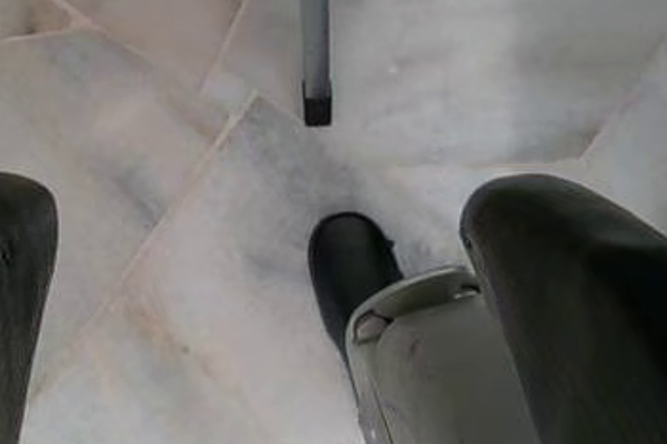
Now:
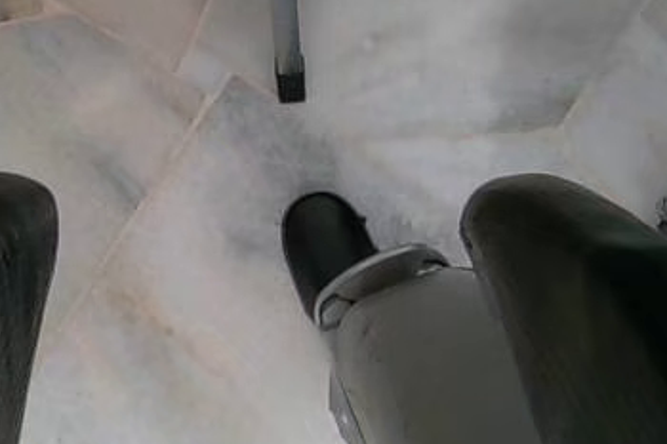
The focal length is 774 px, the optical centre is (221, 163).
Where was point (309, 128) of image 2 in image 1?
[332, 152]
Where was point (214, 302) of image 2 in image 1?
[231, 321]
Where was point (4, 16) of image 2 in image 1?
[30, 29]
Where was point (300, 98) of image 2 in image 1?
[325, 121]
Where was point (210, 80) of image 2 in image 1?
[234, 101]
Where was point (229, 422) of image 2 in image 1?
[242, 442]
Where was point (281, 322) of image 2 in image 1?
[297, 344]
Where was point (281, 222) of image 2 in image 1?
[304, 241]
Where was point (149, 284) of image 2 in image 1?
[167, 302]
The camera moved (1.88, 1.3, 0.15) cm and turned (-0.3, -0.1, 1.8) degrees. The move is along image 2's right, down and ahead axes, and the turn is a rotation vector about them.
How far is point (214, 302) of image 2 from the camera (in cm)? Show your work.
Same point in image 1: (231, 321)
Lens distortion: small
With the camera's turn undone = (231, 321) rotated by (0.3, 0.1, -1.8) degrees = (237, 316)
Parallax in x = 237 − 214 = 23 px
Pixels from centre = 237 − 221 = 16 px
Depth = (focal length × move right − pixels from centre × move ahead) ÷ parallax = (774 × 1.88 − 16 × 0.15) ÷ 23 = (1455.12 − 2.4) ÷ 23 = 1452.72 ÷ 23 = 63.2 cm
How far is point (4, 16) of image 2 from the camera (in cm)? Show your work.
Same point in image 1: (30, 29)
Lens distortion: small
With the camera's turn undone = (30, 29) rotated by (0.3, 0.1, -1.8) degrees = (27, 31)
Parallax in x = 27 − 4 = 23 px
Pixels from centre = 27 − 221 = -194 px
Depth = (focal length × move right − pixels from centre × move ahead) ÷ parallax = (774 × 1.88 − (-194) × 0.15) ÷ 23 = (1455.12 − (-29.1)) ÷ 23 = 1484.22 ÷ 23 = 64.5 cm
